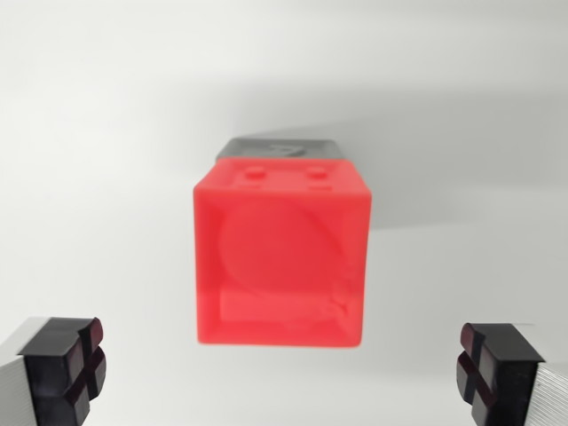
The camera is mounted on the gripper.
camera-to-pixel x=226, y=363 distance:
0.275m.
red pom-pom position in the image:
No red pom-pom visible.
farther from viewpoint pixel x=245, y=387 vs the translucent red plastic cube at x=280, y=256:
Pixel x=245, y=387.
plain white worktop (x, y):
x=106, y=132
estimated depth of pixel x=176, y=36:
0.220m.
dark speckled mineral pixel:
Not in frame.
